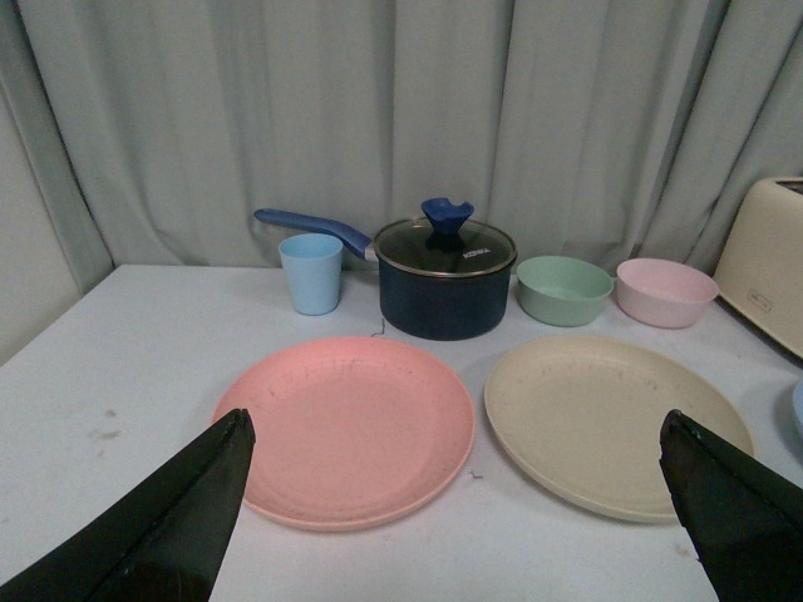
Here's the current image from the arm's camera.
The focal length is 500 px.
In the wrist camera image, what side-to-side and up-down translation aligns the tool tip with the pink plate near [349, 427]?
Left by 0.055 meters / down by 0.248 meters.
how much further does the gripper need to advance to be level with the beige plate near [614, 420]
About 0.271 meters.
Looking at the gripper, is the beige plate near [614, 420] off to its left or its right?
Right.
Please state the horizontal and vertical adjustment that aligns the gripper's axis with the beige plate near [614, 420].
Right by 0.189 meters / down by 0.253 meters.
